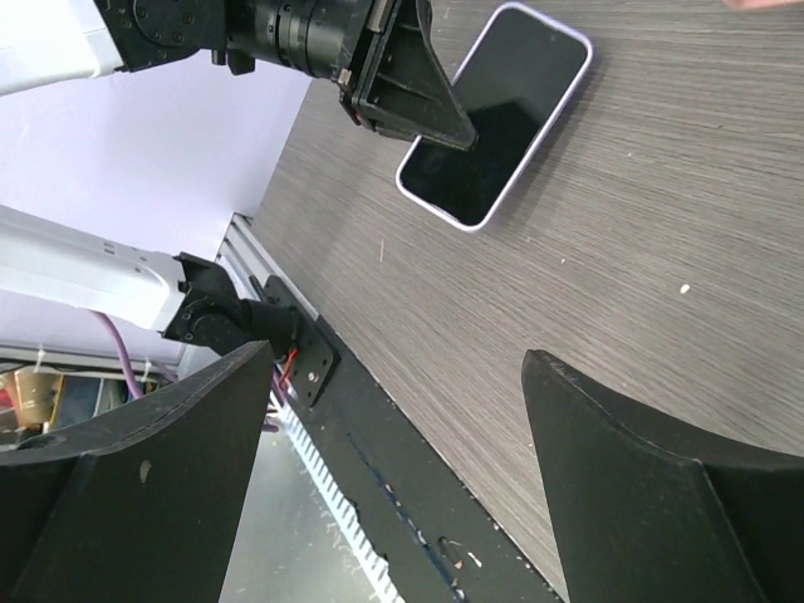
[INFO] the phone depth (from camera): 35.7 centimetres
[INFO] the phone left-right relation to gripper: Right
